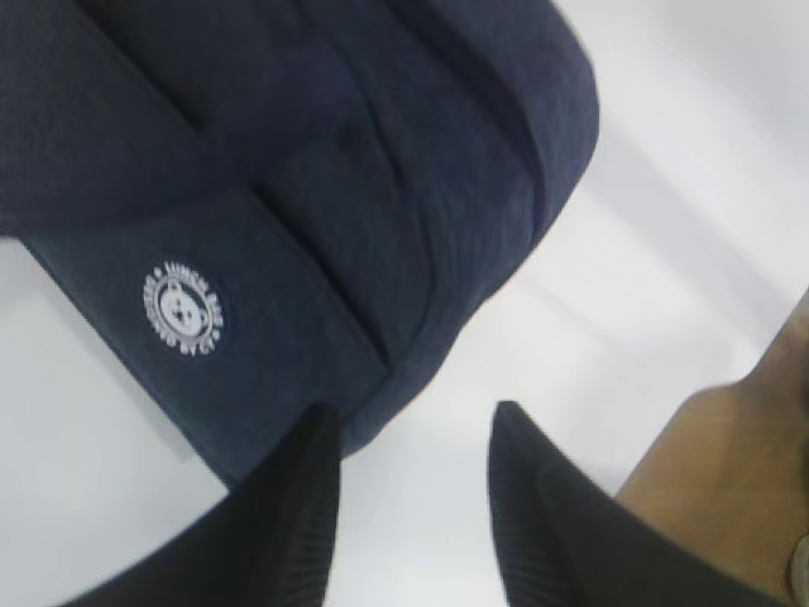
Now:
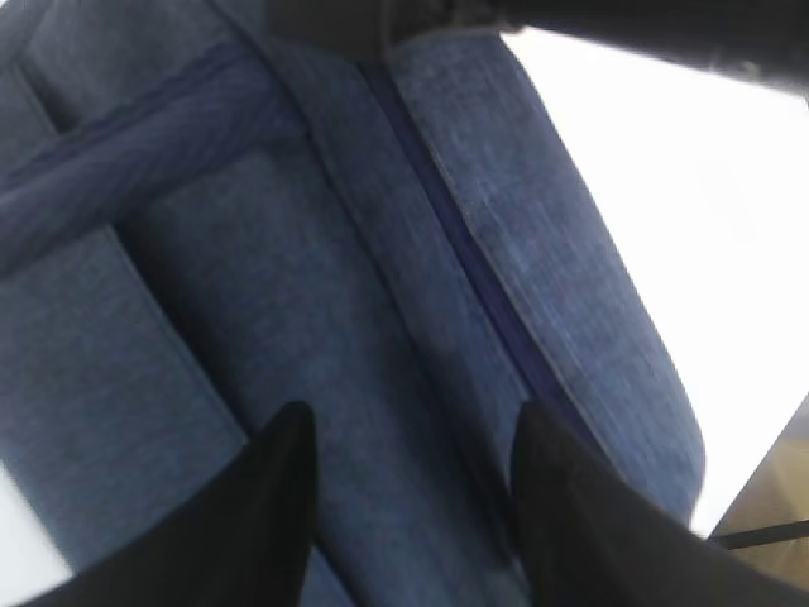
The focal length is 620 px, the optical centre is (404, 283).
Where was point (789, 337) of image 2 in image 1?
out of view
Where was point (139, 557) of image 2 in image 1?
on the gripper
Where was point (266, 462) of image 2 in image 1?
on the gripper
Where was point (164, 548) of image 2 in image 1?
on the gripper
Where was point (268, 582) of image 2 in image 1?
on the gripper
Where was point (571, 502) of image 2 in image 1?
on the gripper
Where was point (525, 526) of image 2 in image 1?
on the gripper
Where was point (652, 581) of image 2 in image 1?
on the gripper
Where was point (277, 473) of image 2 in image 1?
on the gripper
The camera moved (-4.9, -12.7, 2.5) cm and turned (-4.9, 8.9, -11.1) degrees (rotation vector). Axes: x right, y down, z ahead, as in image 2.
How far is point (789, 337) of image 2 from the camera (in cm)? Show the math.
Match in image 1: out of view, so can't triangulate
Depth by eye ≈ 48.6 cm
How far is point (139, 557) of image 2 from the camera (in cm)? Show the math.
Match in image 1: it moves with the camera, so can't triangulate
Depth by eye ≈ 7.0 cm
